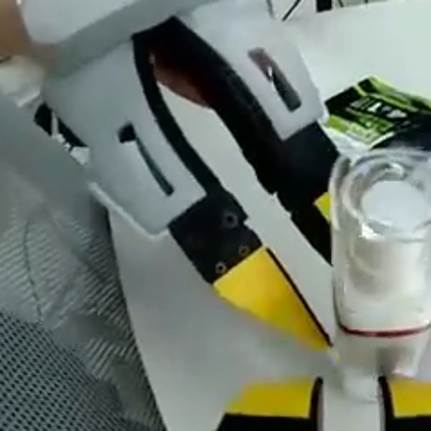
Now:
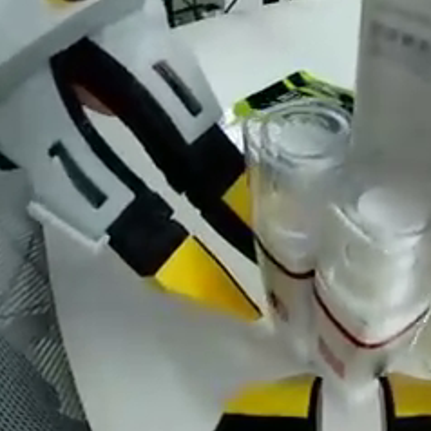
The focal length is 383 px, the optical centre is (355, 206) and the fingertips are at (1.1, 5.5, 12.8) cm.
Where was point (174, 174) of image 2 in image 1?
[266, 172]
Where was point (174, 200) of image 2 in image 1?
[257, 201]
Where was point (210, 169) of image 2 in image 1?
[305, 170]
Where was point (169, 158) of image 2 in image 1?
[261, 154]
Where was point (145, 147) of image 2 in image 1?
[237, 140]
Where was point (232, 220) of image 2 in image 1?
[322, 227]
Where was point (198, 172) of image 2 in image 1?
[291, 172]
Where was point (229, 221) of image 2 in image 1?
[318, 229]
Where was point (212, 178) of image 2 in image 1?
[306, 180]
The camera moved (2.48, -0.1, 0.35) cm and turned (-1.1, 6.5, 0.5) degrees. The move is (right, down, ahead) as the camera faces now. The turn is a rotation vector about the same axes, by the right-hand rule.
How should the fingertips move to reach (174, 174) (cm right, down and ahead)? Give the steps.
Same point in image 1: (266, 172)
Lens distortion: too large to triangulate
Depth by eye ≈ 13.9 cm
Right of the camera ≈ -7.1 cm
Down from the camera ≈ -1.2 cm
From the fingertips = (right, down, depth) - fingertips = (-7.1, -1.2, 13.9) - (1.1, 5.5, 12.8) = (-8.2, -6.7, 1.1) cm
Between the fingers? no
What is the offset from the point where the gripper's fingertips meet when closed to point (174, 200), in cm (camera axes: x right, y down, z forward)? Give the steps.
Same point in image 1: (257, 201)
Lens distortion: too large to triangulate
Depth by eye ≈ 23.5 cm
Right of the camera ≈ -12.0 cm
Down from the camera ≈ -0.4 cm
From the fingertips = (right, down, depth) - fingertips = (-12.0, -0.4, 23.5) - (1.1, 5.5, 12.8) = (-13.1, -5.9, 10.7) cm
Between the fingers? no
